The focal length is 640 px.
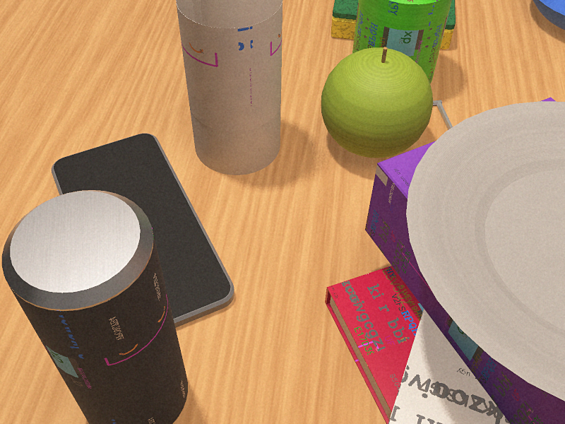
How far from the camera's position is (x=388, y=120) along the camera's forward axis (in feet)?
1.285

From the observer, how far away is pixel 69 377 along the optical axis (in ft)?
0.846

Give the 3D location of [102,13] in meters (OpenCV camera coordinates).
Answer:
(-0.154, -0.170, 0.545)

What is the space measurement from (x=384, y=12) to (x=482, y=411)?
260 mm

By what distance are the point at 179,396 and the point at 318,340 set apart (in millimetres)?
84

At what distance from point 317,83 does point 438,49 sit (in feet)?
0.306

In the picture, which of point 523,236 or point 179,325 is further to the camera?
point 179,325

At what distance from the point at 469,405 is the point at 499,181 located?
105 mm

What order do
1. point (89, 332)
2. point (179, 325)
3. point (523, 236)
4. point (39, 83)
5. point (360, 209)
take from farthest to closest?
1. point (39, 83)
2. point (360, 209)
3. point (179, 325)
4. point (523, 236)
5. point (89, 332)

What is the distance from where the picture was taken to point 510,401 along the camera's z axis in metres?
0.281

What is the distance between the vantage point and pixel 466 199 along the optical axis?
288mm

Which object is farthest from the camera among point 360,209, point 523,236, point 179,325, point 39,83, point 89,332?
point 39,83

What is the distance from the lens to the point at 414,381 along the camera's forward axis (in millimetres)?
300

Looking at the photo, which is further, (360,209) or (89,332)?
(360,209)

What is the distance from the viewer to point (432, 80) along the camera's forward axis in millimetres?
494

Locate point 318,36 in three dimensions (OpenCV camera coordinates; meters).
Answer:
(0.030, -0.146, 0.529)

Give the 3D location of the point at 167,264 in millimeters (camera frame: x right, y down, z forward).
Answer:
(-67, 31, 371)

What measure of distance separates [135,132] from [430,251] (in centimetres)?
26.3

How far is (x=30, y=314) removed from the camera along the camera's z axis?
22.3cm

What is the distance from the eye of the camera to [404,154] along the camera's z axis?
31.8cm

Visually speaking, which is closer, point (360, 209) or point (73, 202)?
point (73, 202)

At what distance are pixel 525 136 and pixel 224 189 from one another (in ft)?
0.630

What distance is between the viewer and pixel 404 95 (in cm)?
39.1
